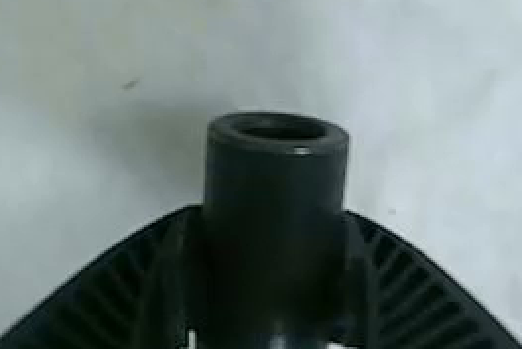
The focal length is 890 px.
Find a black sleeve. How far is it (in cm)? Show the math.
Pixel: (274, 229)
Opposite edges: (203, 259), (359, 259)
Size in the image = 359 - 203 = 156 px
True size ~ 2.2 cm
Depth = focal length * true size / size in the image = 890 * 2.2 / 156 = 12.6 cm
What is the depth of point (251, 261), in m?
0.118
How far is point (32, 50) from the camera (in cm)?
13.5
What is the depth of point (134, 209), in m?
0.145
